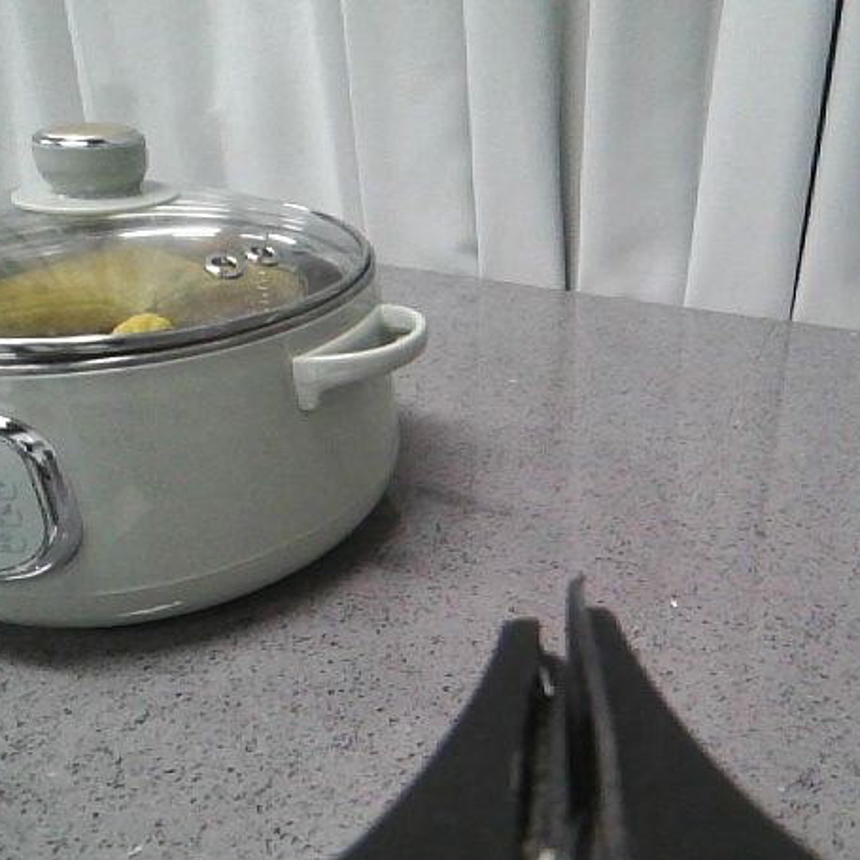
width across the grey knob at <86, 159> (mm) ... 36
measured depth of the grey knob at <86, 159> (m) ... 0.460
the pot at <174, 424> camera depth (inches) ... 14.2
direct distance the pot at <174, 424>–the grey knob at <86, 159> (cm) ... 18.3
